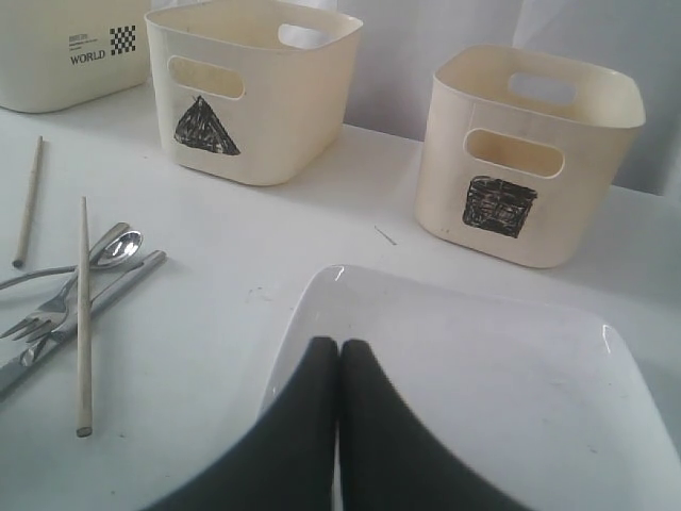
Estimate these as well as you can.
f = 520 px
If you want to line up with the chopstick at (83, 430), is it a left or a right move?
Looks like left.
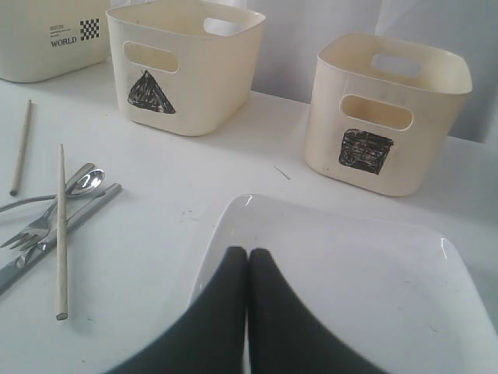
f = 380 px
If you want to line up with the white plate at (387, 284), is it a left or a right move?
Looks like right.
